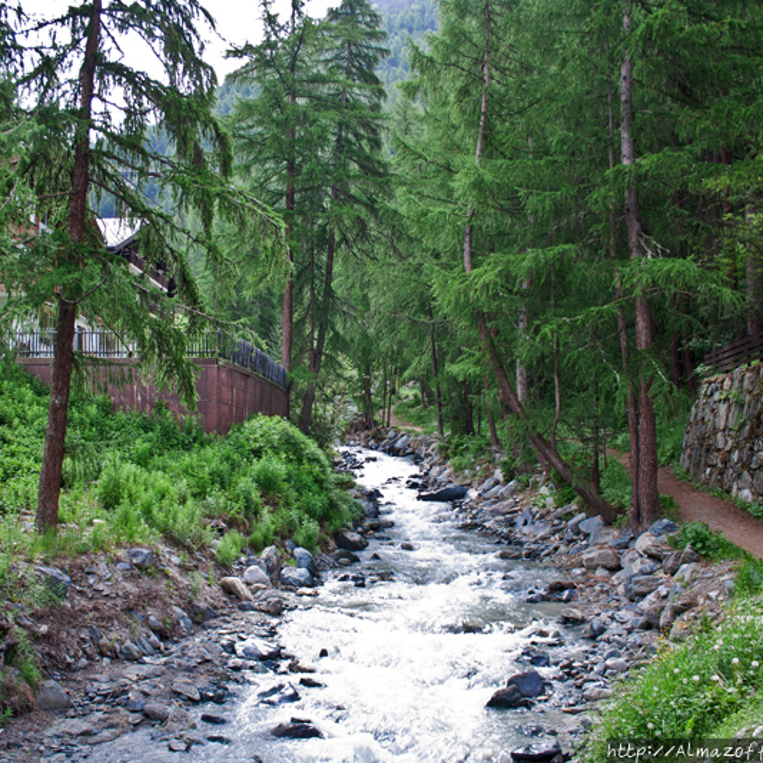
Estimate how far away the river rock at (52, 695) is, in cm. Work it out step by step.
Opposite edges: (35, 701), (72, 701)
Actual size ≈ 35.3 cm
Size in pixels = 72 - 35 = 37 px
Focal length ≈ 680 px
Distance = focal length * actual size / size in pixels = 680 * 35.3 / 37 = 648.8 cm
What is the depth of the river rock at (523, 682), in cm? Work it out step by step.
Opposite edges: (506, 682), (543, 682)
Actual size ≈ 40.3 cm
Size in pixels = 543 - 506 = 37 px
Distance = focal length * actual size / size in pixels = 680 * 40.3 / 37 = 740.6 cm
